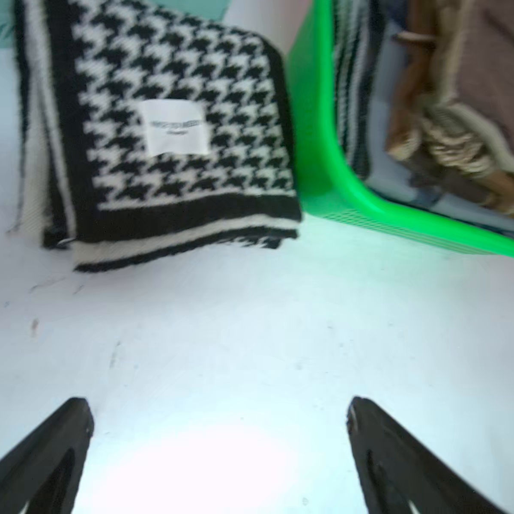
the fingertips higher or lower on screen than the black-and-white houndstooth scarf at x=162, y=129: lower
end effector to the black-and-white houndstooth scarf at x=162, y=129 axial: 6.5 in
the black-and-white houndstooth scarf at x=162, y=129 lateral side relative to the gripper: left
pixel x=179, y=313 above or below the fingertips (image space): above
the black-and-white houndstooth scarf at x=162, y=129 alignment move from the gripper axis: 1.6 in left; 2.7 in up
